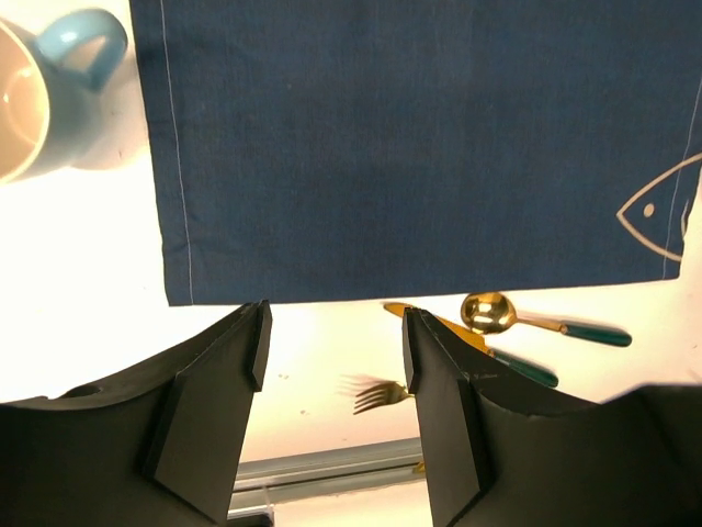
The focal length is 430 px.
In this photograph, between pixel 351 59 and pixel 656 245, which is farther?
pixel 656 245

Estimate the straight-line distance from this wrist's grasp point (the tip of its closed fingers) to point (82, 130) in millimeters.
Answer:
192

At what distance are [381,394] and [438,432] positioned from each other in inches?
11.91

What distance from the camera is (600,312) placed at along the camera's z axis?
410mm

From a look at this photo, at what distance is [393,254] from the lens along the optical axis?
0.350 m

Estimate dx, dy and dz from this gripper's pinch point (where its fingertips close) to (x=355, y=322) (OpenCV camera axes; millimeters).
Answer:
(10, 29, 215)

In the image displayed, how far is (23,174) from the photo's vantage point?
0.658 ft

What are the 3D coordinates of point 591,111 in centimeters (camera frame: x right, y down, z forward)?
(19.6, -12.7, 34.8)

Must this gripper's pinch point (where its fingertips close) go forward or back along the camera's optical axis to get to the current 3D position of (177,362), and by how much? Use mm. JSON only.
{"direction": "back", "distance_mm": 56}

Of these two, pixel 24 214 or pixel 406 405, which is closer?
pixel 24 214

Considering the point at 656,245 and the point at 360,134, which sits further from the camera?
the point at 656,245

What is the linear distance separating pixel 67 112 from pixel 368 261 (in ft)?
0.717

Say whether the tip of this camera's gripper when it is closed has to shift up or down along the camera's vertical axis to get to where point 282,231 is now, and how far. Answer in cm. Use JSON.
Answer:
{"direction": "up", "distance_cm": 4.4}

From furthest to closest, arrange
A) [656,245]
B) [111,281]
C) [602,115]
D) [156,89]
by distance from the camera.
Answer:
[656,245]
[602,115]
[111,281]
[156,89]

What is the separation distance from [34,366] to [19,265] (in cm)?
8.0

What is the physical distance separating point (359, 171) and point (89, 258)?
207mm

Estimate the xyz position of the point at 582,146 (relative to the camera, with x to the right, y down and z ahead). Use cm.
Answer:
(19.3, -10.0, 35.5)

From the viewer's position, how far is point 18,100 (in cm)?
27.0

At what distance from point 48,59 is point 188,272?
0.163 metres

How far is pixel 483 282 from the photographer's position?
37.3 centimetres

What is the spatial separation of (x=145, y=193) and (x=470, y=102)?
9.79 inches

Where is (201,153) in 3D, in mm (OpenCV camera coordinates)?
(-105, -80, 301)

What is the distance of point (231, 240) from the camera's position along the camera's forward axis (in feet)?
1.058

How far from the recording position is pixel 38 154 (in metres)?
0.196

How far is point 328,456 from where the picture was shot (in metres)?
0.401

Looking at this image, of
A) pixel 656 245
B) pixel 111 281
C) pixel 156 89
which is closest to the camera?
pixel 156 89

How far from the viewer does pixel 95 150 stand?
0.291 m
